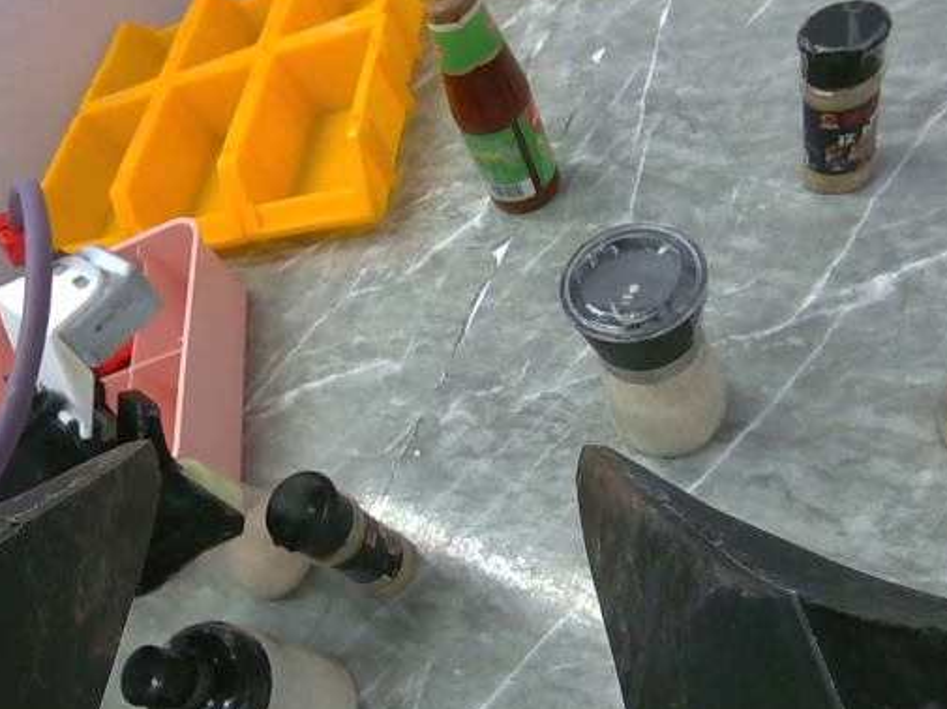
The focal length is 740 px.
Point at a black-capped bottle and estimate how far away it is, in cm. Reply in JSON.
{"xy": [314, 522], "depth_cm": 35.8}
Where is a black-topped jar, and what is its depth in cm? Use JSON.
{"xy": [634, 284], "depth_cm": 31.7}
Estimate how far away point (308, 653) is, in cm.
39.4
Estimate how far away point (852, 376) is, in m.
0.387
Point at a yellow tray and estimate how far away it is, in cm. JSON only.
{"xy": [248, 119], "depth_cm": 61.4}
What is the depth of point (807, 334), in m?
0.408
